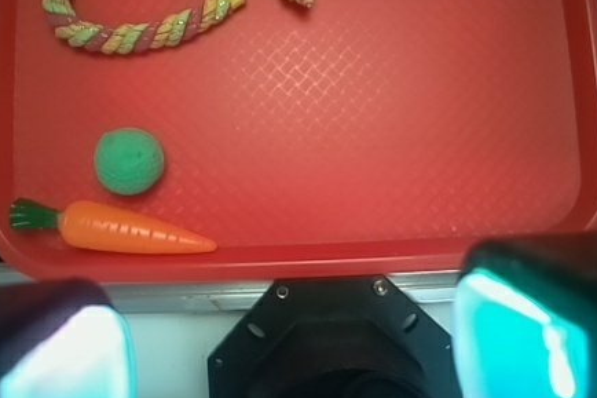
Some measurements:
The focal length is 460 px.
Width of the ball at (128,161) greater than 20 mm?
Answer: Yes
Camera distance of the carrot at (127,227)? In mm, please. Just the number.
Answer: 259
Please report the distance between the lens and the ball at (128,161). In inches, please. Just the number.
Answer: 9.7
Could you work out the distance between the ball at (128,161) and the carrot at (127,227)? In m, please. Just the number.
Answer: 0.041
